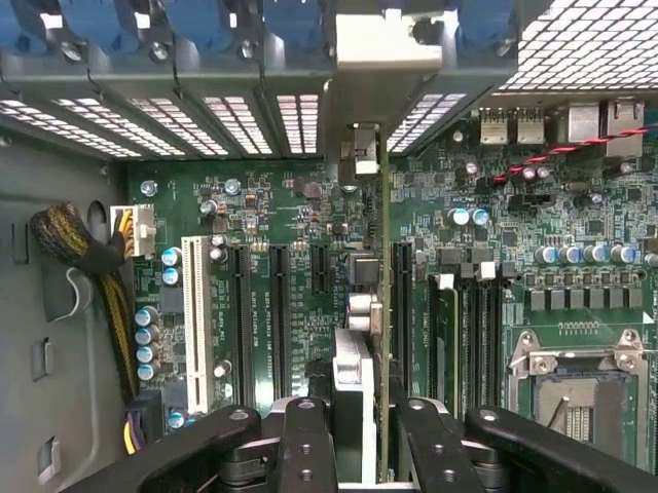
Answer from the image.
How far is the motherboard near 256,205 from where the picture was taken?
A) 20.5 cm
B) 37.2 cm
A
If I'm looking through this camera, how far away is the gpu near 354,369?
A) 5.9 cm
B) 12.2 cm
B
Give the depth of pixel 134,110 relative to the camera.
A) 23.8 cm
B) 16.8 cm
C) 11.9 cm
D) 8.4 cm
C
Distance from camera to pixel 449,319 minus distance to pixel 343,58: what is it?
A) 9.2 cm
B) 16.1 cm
A
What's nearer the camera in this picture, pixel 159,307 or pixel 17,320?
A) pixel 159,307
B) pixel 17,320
B
